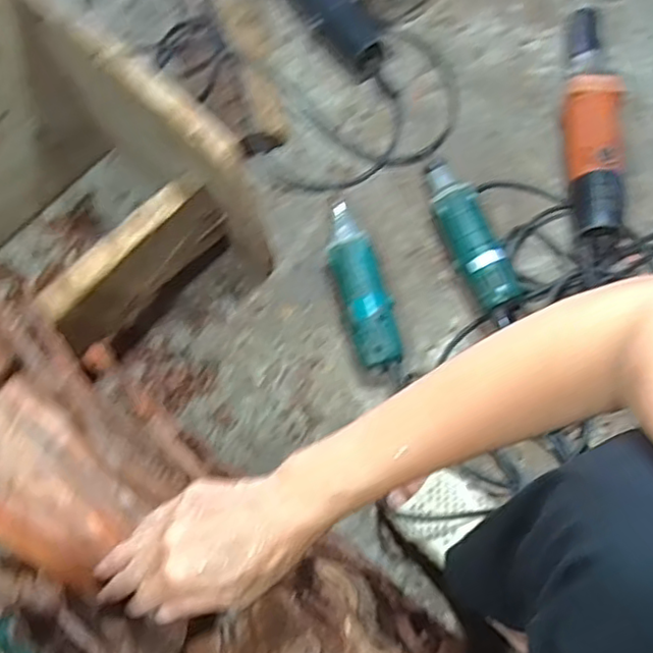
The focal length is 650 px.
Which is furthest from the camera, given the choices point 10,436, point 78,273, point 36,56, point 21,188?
point 21,188

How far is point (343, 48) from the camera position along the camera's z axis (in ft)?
2.902

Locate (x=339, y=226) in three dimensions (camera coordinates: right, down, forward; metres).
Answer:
(0.017, -0.108, 0.766)

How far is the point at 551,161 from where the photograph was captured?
0.811m

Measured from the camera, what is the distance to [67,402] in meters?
0.480

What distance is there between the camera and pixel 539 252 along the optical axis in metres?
0.777

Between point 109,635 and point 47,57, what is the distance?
568 mm

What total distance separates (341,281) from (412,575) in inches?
12.87

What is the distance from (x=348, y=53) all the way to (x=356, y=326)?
14.83 inches

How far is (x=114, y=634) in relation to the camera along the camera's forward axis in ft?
1.487

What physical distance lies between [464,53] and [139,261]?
1.659ft

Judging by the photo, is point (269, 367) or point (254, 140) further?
point (254, 140)

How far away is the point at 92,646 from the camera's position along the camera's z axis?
16.71 inches

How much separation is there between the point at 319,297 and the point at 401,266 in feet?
0.338

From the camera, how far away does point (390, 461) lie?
14.13 inches

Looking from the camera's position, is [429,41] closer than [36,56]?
No

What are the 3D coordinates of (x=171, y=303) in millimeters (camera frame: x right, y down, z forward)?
(-179, -21, 789)

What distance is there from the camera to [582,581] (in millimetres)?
248

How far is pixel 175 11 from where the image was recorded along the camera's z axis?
3.128 feet

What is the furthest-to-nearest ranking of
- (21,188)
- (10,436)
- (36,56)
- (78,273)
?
(21,188)
(36,56)
(78,273)
(10,436)

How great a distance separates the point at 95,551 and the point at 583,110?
2.285 feet

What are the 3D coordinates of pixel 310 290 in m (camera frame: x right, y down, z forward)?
(-0.017, -0.036, 0.770)
